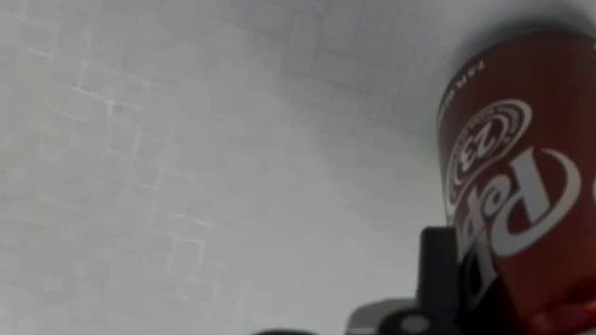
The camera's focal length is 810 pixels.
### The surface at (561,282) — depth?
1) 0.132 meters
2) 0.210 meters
1) 0.132 meters

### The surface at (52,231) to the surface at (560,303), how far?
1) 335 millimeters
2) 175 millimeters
2) 175 millimeters

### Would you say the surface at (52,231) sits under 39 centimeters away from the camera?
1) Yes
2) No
1) Yes

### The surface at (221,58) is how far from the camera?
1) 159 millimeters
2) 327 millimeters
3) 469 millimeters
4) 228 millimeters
4) 228 millimeters

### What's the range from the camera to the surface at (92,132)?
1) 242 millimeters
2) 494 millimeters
1) 242 millimeters

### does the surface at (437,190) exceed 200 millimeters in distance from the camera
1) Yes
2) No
1) Yes

